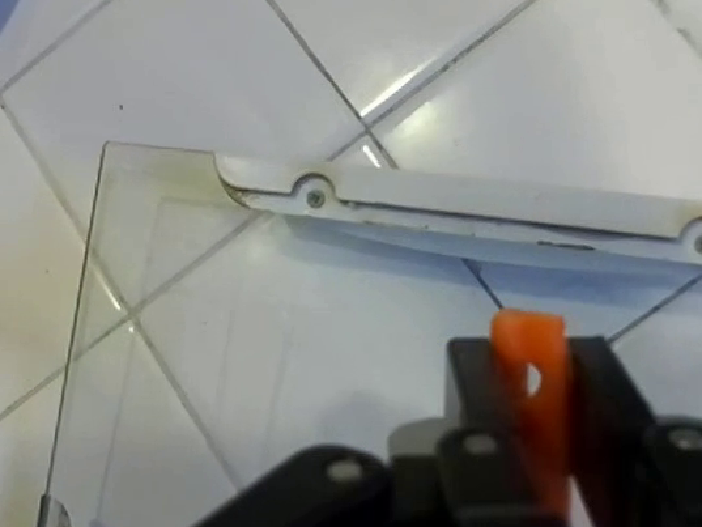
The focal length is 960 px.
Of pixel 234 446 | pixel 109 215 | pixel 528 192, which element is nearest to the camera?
pixel 528 192

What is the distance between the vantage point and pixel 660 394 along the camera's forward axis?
1.009ft

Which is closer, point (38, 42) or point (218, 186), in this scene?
point (218, 186)

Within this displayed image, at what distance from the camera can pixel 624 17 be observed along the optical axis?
33.1 centimetres

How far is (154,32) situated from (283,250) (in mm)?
104

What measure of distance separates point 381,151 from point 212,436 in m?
0.119

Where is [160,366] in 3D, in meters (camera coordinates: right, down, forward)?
(-0.070, 0.038, 0.352)

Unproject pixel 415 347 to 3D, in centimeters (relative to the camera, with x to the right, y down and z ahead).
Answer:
(2.2, 2.9, 33.0)

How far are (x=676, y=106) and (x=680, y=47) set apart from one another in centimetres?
2.1

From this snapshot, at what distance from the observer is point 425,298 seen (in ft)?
1.087

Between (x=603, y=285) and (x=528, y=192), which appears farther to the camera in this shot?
(x=603, y=285)

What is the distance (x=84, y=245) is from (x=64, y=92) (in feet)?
0.207

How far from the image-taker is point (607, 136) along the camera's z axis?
326 mm

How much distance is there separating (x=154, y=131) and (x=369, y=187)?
0.108m

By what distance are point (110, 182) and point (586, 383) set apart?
25.8 centimetres

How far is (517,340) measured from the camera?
0.535 feet

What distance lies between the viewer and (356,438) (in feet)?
1.083

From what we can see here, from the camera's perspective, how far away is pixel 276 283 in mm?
345

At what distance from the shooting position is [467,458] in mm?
124

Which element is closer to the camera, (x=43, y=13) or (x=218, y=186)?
(x=218, y=186)

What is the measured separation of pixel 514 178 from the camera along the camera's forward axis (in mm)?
332

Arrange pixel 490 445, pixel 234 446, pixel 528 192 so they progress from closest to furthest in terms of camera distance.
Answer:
pixel 490 445 → pixel 528 192 → pixel 234 446

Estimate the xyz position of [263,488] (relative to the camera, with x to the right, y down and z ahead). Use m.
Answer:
(-0.011, 0.028, 0.117)
